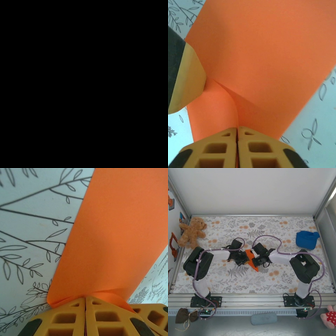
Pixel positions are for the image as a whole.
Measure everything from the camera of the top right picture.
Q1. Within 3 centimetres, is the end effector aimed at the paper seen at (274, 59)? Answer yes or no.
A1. no

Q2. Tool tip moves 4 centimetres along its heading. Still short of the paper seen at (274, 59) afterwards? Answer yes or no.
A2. no

